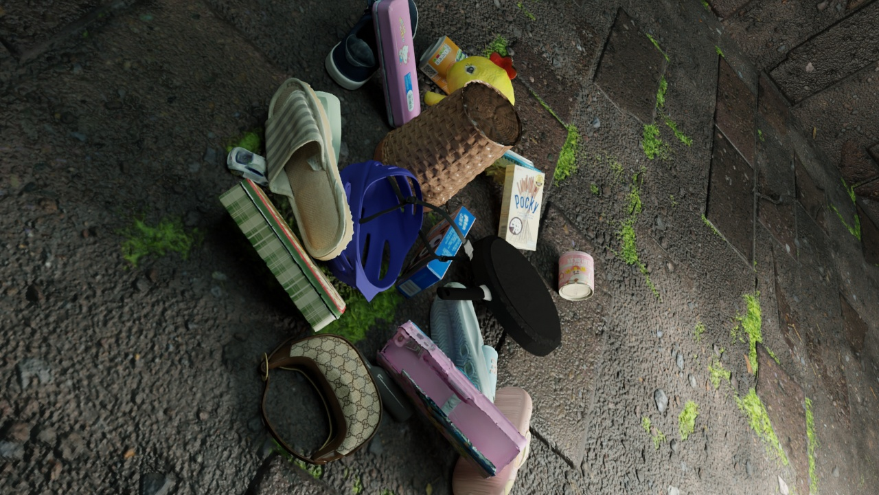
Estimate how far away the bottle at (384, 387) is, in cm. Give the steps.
Edge pixels: (361, 355), (408, 419)
Actual span across the line of sight ≈ 11.0 cm
Span in pixels = √((408 - 361)² + (419 - 355)²) = 79 px
Focal length ≈ 630 px
Depth = focal length · actual span / span in pixels = 630 · 11.0 / 79 = 87.7 cm
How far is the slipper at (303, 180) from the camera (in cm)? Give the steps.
Edge pixels: (286, 79), (328, 260)
Actual span across the line of sight ≈ 24.7 cm
Span in pixels = √((328 - 286)² + (260 - 79)²) = 186 px
Depth = focal length · actual span / span in pixels = 630 · 24.7 / 186 = 83.7 cm
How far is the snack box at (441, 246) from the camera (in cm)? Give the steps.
Edge pixels: (465, 207), (409, 297)
Actual span across the line of sight ≈ 16.7 cm
Span in pixels = √((465 - 409)² + (297 - 207)²) = 106 px
Depth = focal length · actual span / span in pixels = 630 · 16.7 / 106 = 99.3 cm
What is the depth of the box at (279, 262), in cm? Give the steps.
Edge pixels: (233, 185), (333, 321)
Actual span across the line of sight ≈ 21.4 cm
Span in pixels = √((333 - 233)² + (321 - 185)²) = 169 px
Depth = focal length · actual span / span in pixels = 630 · 21.4 / 169 = 79.8 cm
